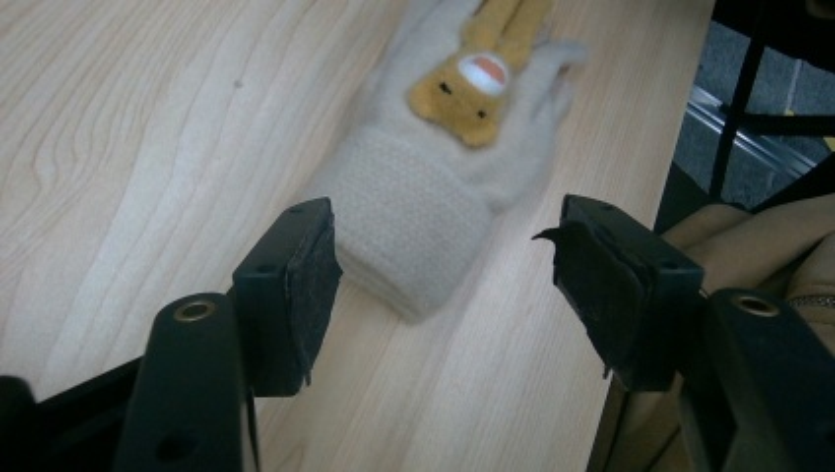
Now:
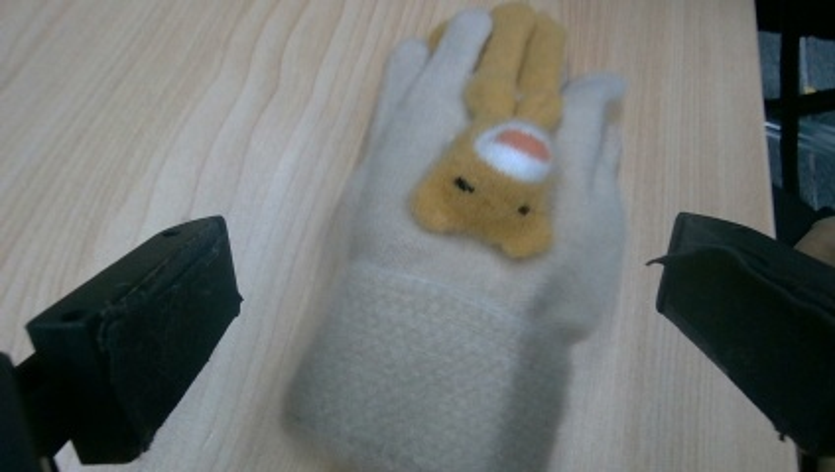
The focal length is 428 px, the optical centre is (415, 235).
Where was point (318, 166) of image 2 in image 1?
[342, 64]
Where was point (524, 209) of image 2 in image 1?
[482, 113]
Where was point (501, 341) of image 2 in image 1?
[448, 192]
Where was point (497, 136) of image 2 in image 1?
[474, 59]
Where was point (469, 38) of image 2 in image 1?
out of view
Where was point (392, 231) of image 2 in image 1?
[393, 110]
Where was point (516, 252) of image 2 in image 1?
[471, 140]
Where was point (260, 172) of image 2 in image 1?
[298, 59]
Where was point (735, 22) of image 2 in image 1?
[691, 25]
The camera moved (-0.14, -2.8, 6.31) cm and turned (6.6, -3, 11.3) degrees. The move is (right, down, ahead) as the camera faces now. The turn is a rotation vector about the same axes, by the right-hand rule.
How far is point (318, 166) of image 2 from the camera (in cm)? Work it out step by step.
Match in image 1: (342, 64)
Lens distortion: small
Corrected for the turn = (342, 64) rotated by (-6.6, 3, -11.3) degrees = (341, 134)
Disparity in y = 134 - 166 = -32 px
Pixels from centre = 134 - 235 = -101 px
Depth = (focal length · move down - pixels from centre · move ahead) / disparity = (428 · (-2.8) - (-101) · 6.31) / (-32) = (-1198.4 - (-637.31)) / (-32) = -561.09 / (-32) = 17.5 cm
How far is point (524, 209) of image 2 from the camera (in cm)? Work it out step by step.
Match in image 1: (482, 113)
Lens distortion: small
Corrected for the turn = (482, 113) rotated by (-6.6, 3, -11.3) degrees = (483, 151)
Disparity in y = 151 - 209 = -58 px
Pixels from centre = 151 - 235 = -84 px
Depth = (focal length · move down - pixels from centre · move ahead) / disparity = (428 · (-2.8) - (-84) · 6.31) / (-58) = (-1198.4 - (-530.04)) / (-58) = -668.36 / (-58) = 11.5 cm
